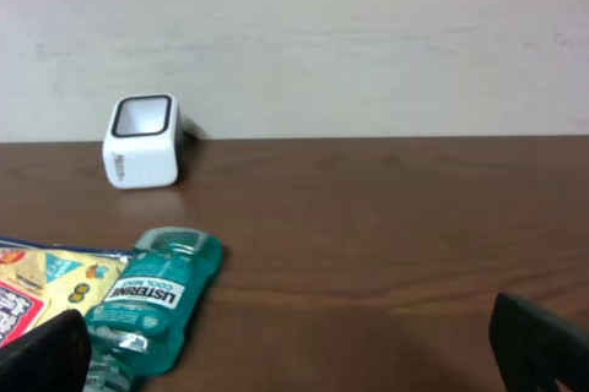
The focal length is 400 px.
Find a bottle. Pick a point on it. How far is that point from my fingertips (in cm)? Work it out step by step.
Where the fingertips would meet: pixel (277, 339), depth ≈ 9.5 cm
Bottle: pixel (136, 324), depth ≈ 26.2 cm
Forward = object depth - fingertip depth = 26.2 - 9.5 = 16.7 cm
Right of the fingertips ≈ -9.3 cm
Down from the fingertips ≈ 5.2 cm
Distance = √(forward² + right² + down²) = √(16.7² + (-9.3)² + 5.2²) = 19.8 cm
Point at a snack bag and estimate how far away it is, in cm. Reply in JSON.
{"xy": [32, 284], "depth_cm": 30.0}
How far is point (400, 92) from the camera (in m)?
0.560
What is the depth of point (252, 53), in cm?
55.1
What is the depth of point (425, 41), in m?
0.521
